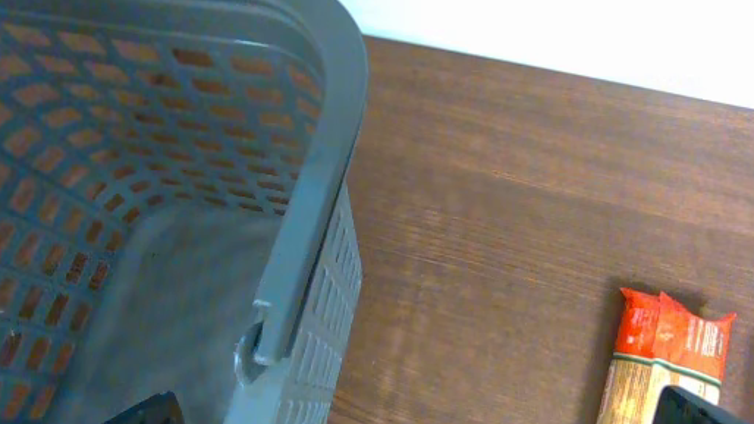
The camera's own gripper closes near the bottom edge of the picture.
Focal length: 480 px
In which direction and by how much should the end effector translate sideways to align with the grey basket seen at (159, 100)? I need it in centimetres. Left 17.4 cm
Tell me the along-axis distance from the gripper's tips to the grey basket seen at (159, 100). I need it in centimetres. 25.2 cm
